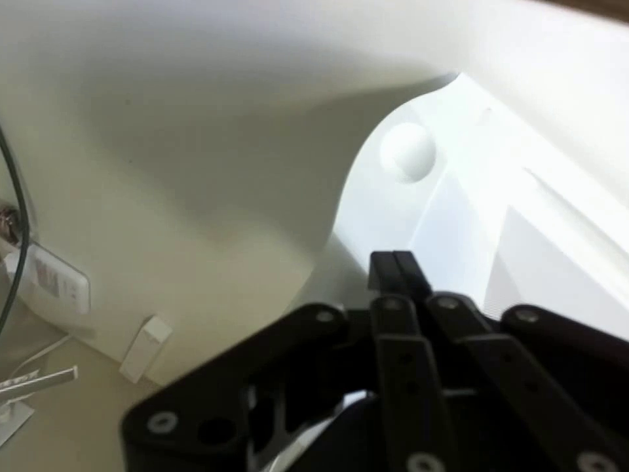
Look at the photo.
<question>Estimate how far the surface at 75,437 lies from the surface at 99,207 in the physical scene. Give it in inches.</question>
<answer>around 16.9in</answer>
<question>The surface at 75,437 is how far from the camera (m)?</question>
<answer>around 0.826m</answer>
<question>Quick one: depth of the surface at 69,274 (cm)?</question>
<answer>around 81.7cm</answer>
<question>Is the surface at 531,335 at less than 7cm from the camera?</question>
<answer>nope</answer>
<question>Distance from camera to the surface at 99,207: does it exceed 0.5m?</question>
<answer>yep</answer>
